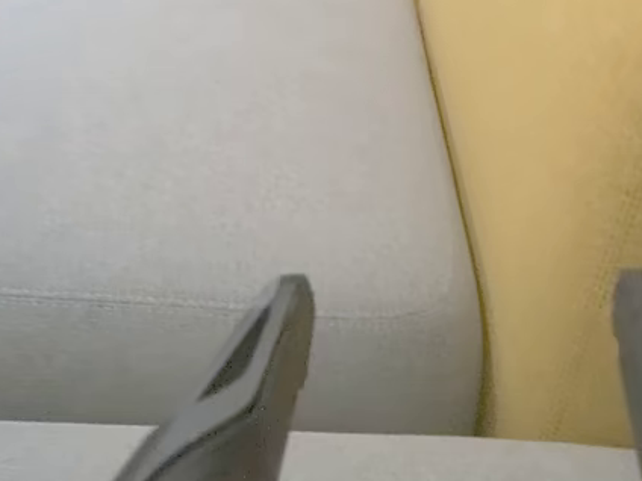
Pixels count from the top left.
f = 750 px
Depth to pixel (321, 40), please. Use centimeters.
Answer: Roughly 94.0 cm.
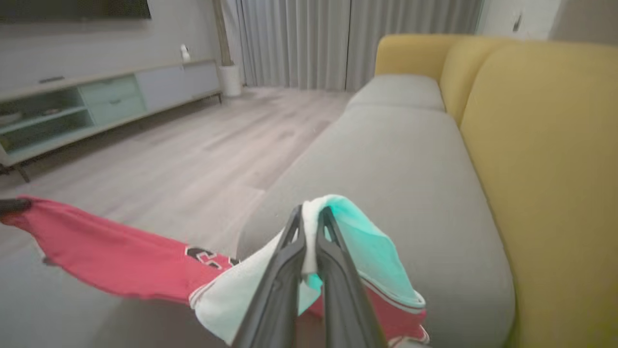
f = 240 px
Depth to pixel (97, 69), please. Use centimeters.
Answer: Roughly 196.6 cm.
